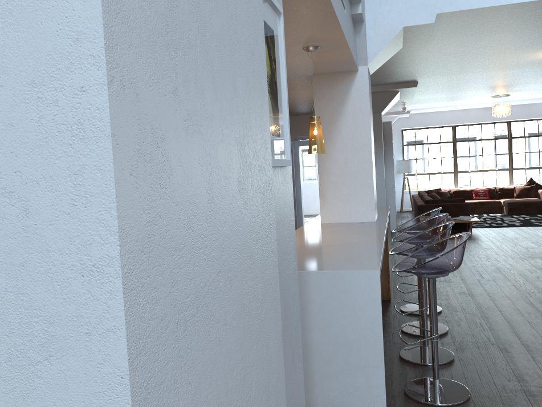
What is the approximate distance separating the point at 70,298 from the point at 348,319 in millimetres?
2689

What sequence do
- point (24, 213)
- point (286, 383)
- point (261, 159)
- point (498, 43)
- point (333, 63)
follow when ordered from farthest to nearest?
point (498, 43)
point (333, 63)
point (286, 383)
point (261, 159)
point (24, 213)

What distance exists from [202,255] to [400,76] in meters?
8.79

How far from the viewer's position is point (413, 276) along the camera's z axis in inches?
261

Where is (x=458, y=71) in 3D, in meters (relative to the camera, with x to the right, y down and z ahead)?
(3.20, -2.26, 8.65)

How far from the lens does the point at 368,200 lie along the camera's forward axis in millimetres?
5524

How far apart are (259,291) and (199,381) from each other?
0.96 ft

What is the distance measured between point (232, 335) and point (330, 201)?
194 inches

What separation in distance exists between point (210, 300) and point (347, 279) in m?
2.41

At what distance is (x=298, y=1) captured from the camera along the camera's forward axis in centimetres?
309

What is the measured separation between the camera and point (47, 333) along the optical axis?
479mm

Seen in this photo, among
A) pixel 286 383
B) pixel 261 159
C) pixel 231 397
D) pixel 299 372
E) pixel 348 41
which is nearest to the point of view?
pixel 231 397

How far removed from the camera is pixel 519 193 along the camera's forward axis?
13830mm

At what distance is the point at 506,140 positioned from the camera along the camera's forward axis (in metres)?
15.3

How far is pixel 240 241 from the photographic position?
31.5 inches

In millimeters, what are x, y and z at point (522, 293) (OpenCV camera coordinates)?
(2722, 967, 5517)

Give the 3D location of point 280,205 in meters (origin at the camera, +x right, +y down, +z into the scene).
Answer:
(0.03, 0.01, 1.54)

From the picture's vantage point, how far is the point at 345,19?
412 centimetres

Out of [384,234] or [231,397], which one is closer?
[231,397]

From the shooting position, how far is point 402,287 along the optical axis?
607cm

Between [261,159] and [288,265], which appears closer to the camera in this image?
[261,159]

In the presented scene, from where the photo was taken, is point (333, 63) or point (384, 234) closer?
point (384, 234)

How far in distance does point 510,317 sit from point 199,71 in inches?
190
